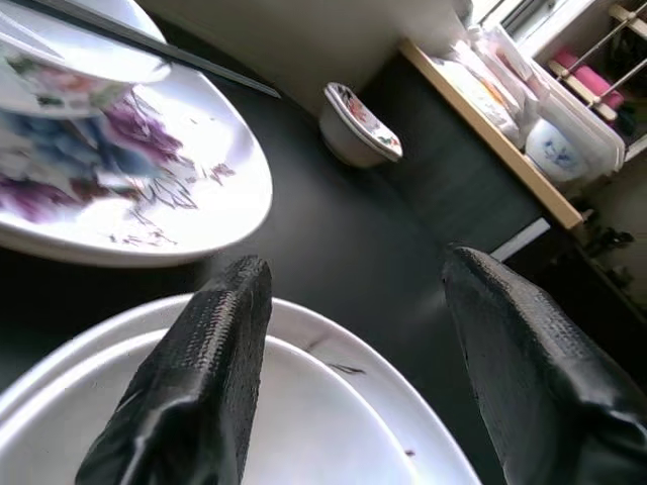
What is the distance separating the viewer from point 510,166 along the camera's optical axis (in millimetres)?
554

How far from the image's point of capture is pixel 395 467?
152mm

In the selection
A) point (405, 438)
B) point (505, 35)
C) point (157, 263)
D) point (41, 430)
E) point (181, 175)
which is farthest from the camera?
point (505, 35)

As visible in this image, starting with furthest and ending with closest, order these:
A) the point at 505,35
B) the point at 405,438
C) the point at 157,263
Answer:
the point at 505,35, the point at 405,438, the point at 157,263

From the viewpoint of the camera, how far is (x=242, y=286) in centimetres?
8.0

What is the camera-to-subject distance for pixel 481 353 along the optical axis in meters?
0.082

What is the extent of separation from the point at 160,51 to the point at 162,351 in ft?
0.610

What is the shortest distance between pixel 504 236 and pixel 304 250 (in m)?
0.378

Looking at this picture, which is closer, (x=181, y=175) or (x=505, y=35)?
(x=181, y=175)

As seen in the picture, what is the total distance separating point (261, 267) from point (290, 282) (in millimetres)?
157

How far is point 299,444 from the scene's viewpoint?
14.9 cm

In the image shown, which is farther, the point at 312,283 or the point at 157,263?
the point at 312,283

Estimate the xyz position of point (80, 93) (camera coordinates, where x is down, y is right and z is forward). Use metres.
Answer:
(-0.059, -0.099, 0.167)

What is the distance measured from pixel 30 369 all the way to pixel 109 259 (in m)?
0.039

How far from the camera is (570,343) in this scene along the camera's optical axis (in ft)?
0.201

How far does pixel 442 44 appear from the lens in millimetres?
713

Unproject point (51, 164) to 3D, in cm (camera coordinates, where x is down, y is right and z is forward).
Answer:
(-3.2, -11.9, 17.8)

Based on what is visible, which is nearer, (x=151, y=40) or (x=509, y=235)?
(x=151, y=40)

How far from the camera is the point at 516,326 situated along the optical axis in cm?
6.7

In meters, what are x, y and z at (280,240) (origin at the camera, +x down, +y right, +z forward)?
(0.002, -0.028, 0.276)

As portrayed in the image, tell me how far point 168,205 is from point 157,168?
0.098 ft

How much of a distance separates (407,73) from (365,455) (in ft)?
2.037

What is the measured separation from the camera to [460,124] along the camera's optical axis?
1.969 ft
